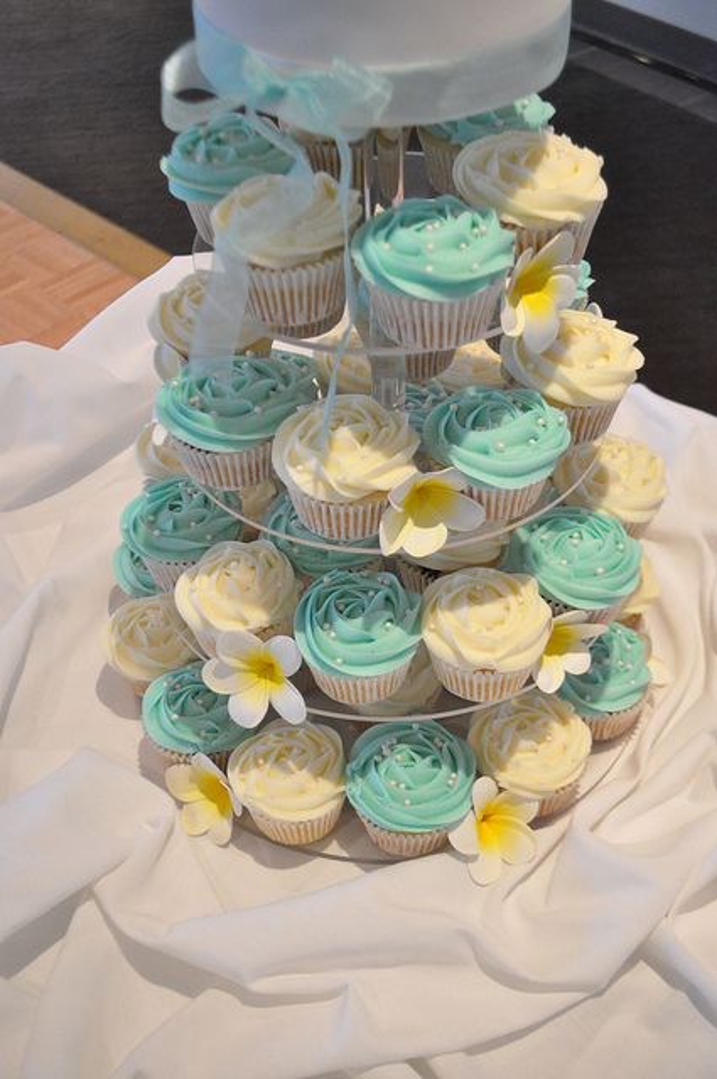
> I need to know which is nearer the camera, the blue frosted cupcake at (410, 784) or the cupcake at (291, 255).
the cupcake
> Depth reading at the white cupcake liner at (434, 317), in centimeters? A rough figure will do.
69 cm
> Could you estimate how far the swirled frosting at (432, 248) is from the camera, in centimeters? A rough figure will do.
68 cm
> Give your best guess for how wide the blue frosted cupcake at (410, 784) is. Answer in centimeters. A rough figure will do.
7 cm
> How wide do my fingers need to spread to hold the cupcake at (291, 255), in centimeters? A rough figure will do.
8 cm
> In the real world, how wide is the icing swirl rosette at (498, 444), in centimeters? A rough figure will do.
6 cm
